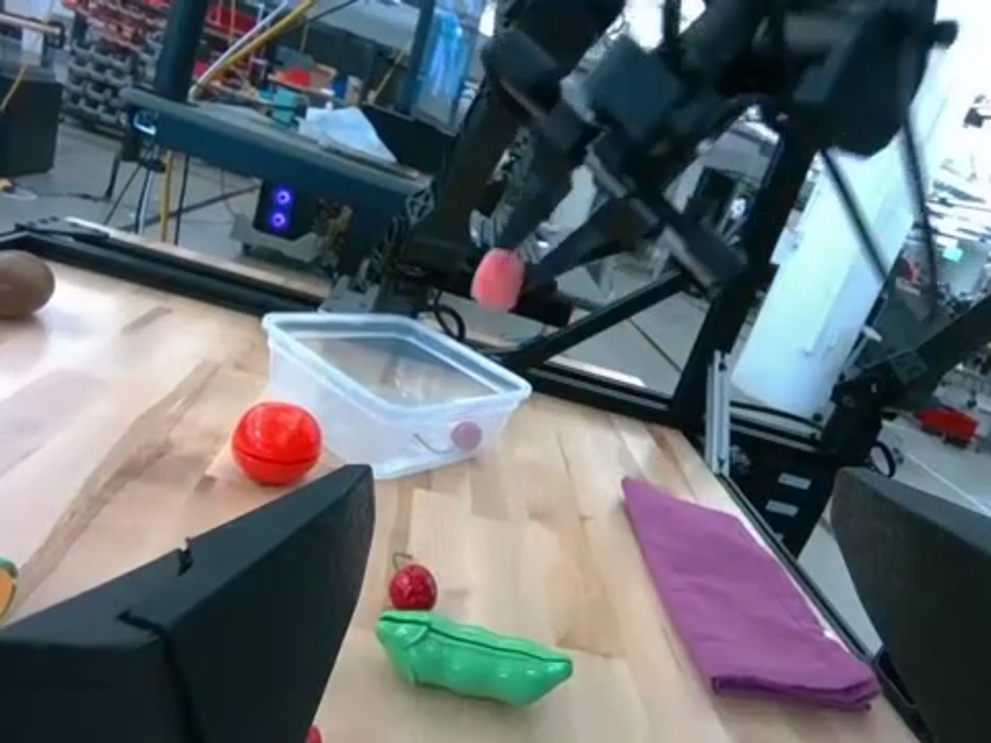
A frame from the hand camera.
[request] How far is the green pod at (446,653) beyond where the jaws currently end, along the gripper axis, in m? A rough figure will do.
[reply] 0.16
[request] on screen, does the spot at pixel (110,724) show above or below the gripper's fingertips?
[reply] below
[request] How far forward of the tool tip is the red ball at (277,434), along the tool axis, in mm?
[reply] 295
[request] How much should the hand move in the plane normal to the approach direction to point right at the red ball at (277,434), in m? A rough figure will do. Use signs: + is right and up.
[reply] -0.19, -0.13
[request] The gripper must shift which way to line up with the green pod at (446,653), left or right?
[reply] left
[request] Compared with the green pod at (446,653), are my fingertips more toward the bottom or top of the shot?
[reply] top
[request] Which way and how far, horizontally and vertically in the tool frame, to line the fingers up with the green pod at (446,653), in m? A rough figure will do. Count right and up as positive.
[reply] -0.06, -0.17
